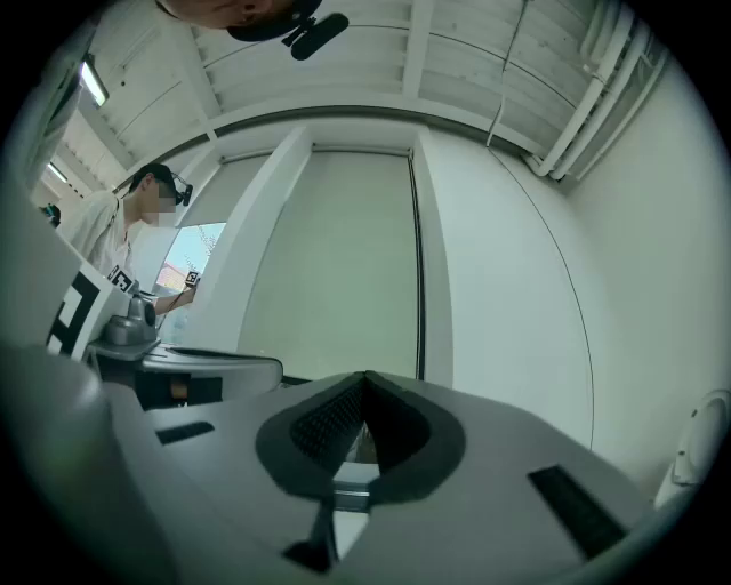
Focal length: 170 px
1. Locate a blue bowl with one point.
I can't find the blue bowl in this picture.
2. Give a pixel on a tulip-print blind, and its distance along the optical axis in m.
I can't see the tulip-print blind here.
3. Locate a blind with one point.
column 338, row 263
